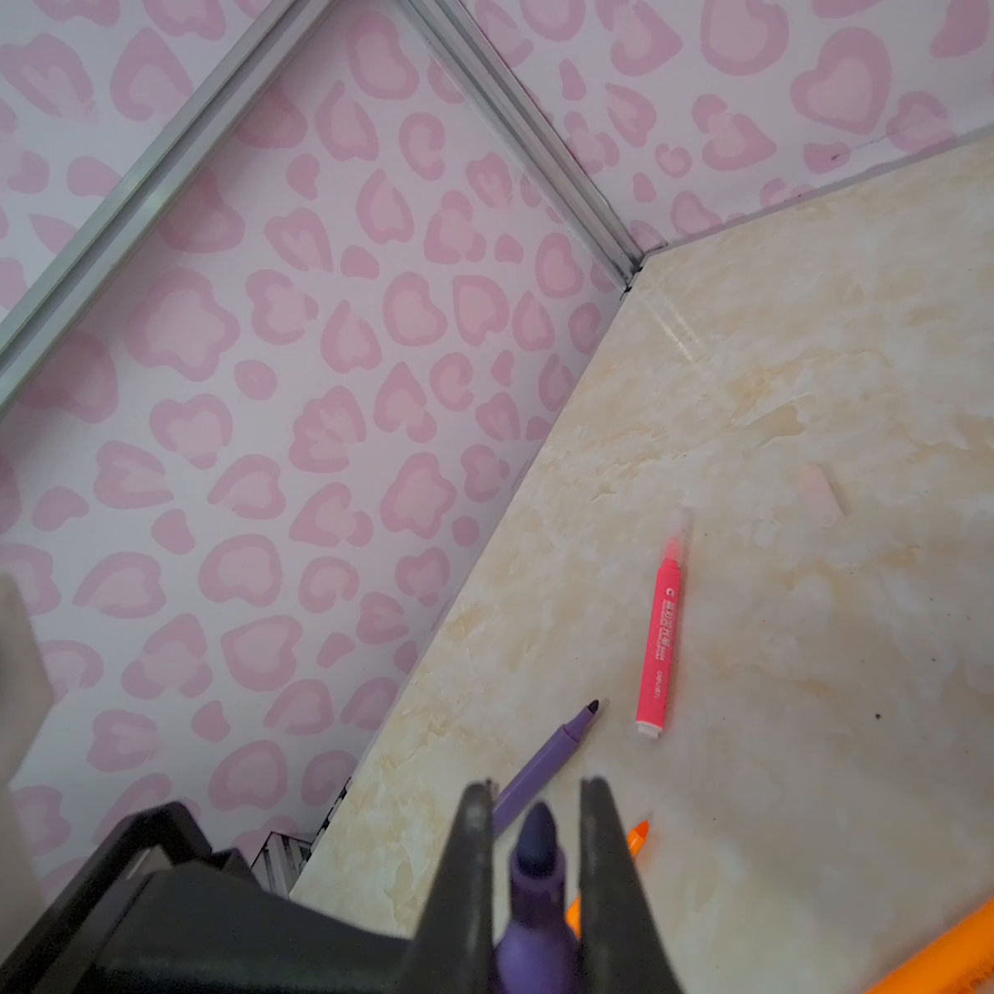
Question: Would a line sliding down from the top of the photo reach the pen cap at (679, 523) before the purple pen at (563, 743)?
a: no b: yes
Answer: b

Question: Suppose a grasp at the current spot misses the pen cap at (679, 523). Seen from the camera, which side of the pen cap at (679, 523) did the empty grasp land on, left or right?
a: right b: left
Answer: b

Question: Viewing the camera frame through a mirror by mistake, on which side of the gripper would the pen cap at (679, 523) seem to be, right or left?
a: right b: left
Answer: b

